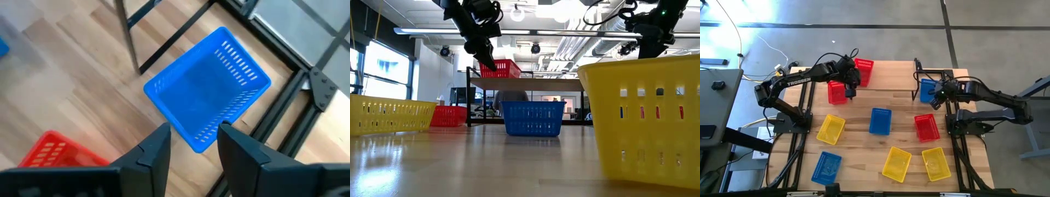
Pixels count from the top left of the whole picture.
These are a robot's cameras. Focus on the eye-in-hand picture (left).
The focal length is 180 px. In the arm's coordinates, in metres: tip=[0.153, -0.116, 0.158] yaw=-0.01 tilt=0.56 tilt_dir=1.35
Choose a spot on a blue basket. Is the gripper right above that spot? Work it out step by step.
Blue basket: pixel (208, 104)
Going straight down, the gripper lands at: (169, 131)
Gap right in the picture ≈ 0.065 m
Gap up in the picture ≈ 0.047 m
Picture right, in the arm's axes = (cos(yaw), sin(yaw)) = (cos(-0.01), sin(-0.01)) = (1.000, -0.010)
Picture up, in the arm's axes = (-sin(yaw), cos(yaw)) = (0.010, 1.000)
Move = gap right × picture right + gap up × picture up = 0.065 × (1.000, -0.010) + 0.047 × (0.010, 1.000) = (0.065, 0.046) m
New position = tip + move = (0.153, -0.116) + (0.065, 0.046) = (0.218, -0.070) m
Distance to move = √(0.065² + 0.046²) = 0.080 m
Lined up (within 0.02 m)? 0.080 ≥ 0.02, so no
